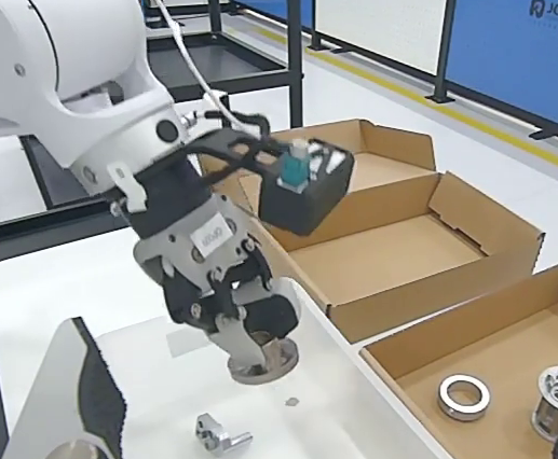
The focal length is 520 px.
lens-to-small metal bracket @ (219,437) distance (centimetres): 44.9
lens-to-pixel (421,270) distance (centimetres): 64.4
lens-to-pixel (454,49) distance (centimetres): 246.7
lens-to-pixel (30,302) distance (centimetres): 64.2
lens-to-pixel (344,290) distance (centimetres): 62.2
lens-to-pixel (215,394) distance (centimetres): 50.5
